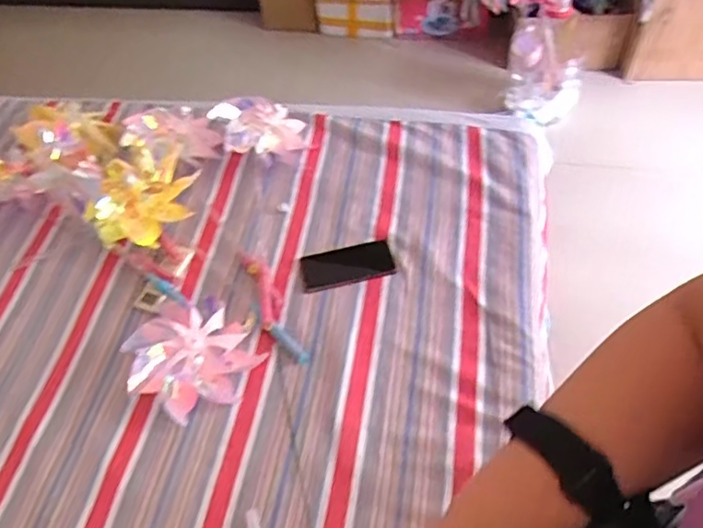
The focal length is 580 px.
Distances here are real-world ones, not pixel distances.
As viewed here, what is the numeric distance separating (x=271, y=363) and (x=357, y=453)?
0.194 meters

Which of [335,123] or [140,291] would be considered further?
[335,123]

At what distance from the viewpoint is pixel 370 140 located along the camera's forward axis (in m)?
1.175

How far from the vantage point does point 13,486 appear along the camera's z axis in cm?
85.9

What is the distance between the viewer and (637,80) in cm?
182.4

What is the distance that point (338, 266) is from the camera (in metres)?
1.016

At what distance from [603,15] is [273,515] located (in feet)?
5.312

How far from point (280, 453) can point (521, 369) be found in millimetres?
377

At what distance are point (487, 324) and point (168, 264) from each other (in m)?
0.555

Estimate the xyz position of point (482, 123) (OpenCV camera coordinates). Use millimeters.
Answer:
(267, -288, 1186)

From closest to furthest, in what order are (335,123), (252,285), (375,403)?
1. (375,403)
2. (252,285)
3. (335,123)

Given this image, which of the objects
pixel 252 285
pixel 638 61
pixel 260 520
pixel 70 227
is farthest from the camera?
pixel 638 61

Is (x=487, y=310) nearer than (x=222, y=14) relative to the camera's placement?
Yes

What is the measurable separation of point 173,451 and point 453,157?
740 mm

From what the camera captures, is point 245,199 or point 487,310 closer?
point 487,310

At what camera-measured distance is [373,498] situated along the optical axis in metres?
0.774

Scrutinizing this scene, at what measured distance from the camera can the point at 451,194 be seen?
1104 millimetres

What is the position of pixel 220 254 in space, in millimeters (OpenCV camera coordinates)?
(-236, -17, 1042)

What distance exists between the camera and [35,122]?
1.137m

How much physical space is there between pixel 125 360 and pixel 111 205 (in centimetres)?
29.3

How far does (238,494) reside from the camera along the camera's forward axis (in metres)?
0.788

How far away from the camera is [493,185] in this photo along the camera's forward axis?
109.4 cm

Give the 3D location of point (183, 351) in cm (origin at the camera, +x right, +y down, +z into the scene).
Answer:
(-26.0, 13.6, 89.5)
